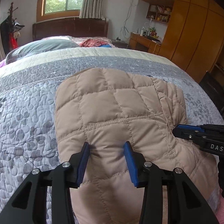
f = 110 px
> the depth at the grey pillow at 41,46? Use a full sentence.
From the lens, the grey pillow at 41,46 is about 588 mm away.
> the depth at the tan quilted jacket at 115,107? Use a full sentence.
From the lens, the tan quilted jacket at 115,107 is about 145 mm away.
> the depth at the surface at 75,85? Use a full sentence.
From the lens, the surface at 75,85 is about 160 mm away.
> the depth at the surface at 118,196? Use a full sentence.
From the lens, the surface at 118,196 is about 87 mm away.
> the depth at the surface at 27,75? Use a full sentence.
From the lens, the surface at 27,75 is about 294 mm away.
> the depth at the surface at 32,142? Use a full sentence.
From the lens, the surface at 32,142 is about 160 mm away.
